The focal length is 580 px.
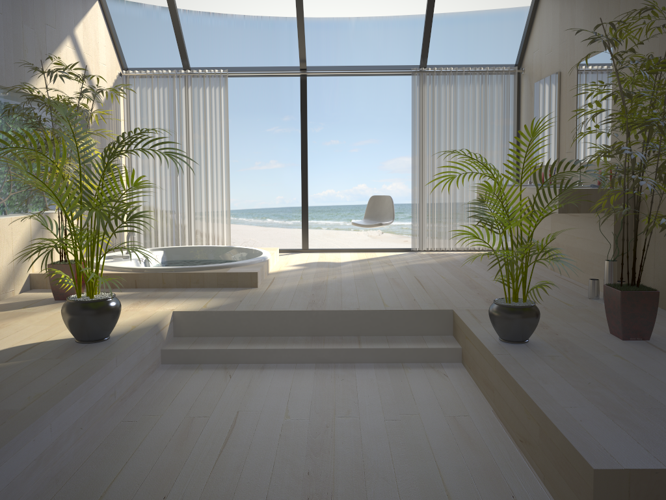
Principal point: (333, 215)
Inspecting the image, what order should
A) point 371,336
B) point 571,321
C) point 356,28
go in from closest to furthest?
point 571,321 → point 371,336 → point 356,28

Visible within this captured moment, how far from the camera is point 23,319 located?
359cm

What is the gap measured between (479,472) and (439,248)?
4.50 meters

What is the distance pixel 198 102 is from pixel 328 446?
498 centimetres

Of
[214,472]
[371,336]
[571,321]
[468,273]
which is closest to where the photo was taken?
[214,472]

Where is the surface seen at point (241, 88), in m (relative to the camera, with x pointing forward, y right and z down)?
(16.45, -2.61, -3.61)

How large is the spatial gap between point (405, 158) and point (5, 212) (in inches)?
525

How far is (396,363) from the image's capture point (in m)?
3.49

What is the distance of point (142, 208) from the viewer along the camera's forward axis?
6663 millimetres

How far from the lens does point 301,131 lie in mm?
6669

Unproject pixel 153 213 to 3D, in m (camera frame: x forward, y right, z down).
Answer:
(6.65, -2.07, -0.03)

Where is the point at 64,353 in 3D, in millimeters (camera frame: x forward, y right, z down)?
(2860, -1336, 687)

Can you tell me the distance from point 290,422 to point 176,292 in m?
2.04

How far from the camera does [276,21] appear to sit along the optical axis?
16546mm

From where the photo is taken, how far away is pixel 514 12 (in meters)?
15.8

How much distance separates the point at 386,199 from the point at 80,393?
4394mm

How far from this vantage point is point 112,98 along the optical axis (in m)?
4.40

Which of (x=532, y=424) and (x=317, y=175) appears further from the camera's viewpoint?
(x=317, y=175)

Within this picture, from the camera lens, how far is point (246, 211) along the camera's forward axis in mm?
16705

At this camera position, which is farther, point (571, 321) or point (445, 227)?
point (445, 227)

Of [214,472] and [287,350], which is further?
[287,350]

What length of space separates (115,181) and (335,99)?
14289 mm

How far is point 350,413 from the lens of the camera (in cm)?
275
